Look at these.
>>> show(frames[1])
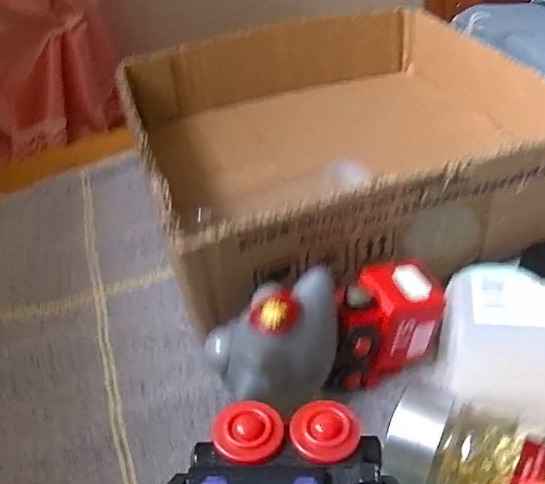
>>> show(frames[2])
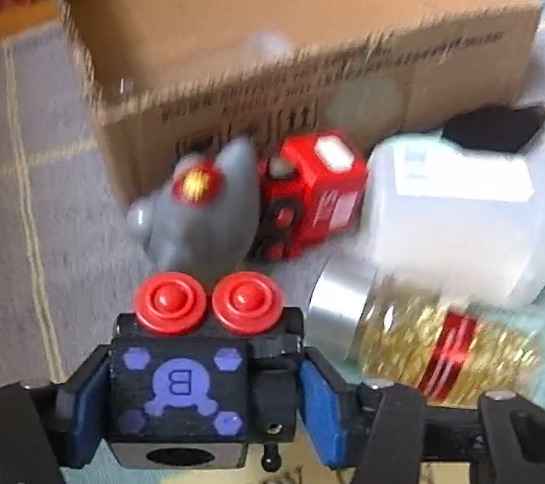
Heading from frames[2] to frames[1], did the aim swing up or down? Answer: up
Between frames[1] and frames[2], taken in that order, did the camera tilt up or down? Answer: down
